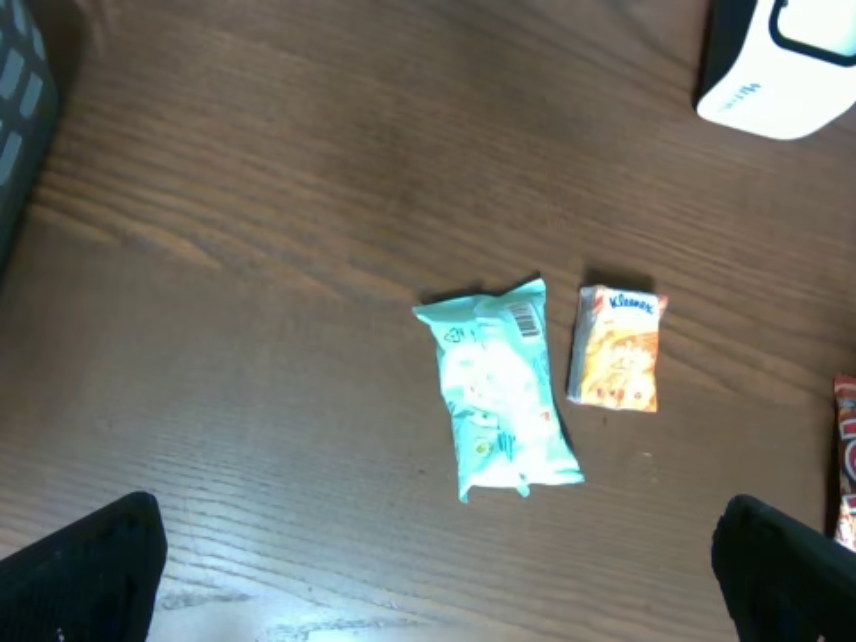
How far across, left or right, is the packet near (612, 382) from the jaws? It comes to 4.2in right.
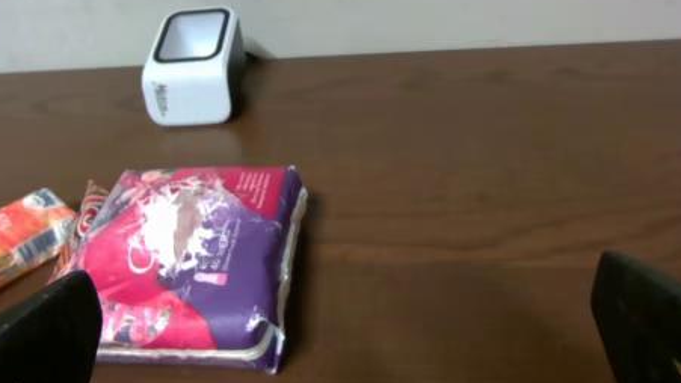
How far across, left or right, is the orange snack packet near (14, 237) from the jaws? It comes to 8.6in left.
